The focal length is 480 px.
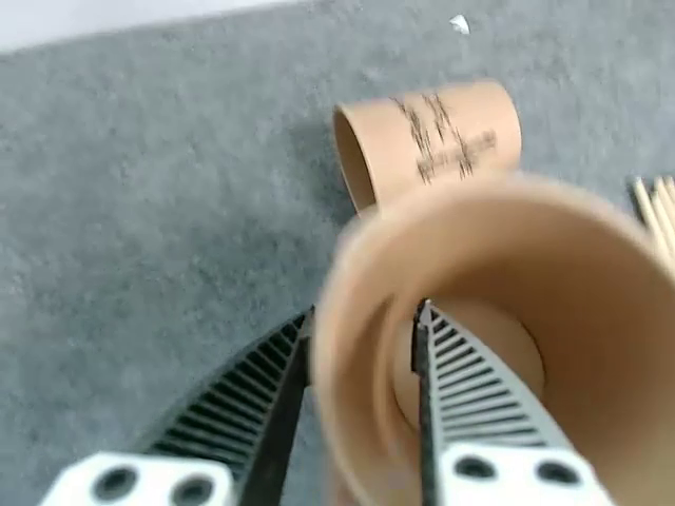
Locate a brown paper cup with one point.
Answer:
(506,315)

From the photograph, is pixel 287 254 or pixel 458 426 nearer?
pixel 458 426

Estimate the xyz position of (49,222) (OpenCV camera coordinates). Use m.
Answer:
(-0.193, -0.019, 0.324)

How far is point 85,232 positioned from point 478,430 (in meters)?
0.304

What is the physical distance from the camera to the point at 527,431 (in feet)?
0.281

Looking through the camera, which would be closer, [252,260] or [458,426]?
[458,426]

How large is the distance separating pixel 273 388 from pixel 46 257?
0.895ft

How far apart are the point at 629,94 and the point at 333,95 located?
20.1cm

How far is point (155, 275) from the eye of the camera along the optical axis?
302 mm

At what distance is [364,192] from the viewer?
0.298 metres

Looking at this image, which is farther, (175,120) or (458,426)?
(175,120)

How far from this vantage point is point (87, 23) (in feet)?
1.256

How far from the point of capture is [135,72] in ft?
1.203

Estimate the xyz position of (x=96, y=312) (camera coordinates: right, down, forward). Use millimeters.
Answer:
(-148, 38, 298)

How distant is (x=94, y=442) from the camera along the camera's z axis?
27.0 cm

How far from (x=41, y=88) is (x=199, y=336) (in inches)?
9.61

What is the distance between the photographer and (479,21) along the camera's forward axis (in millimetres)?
359

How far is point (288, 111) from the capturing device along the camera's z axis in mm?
340
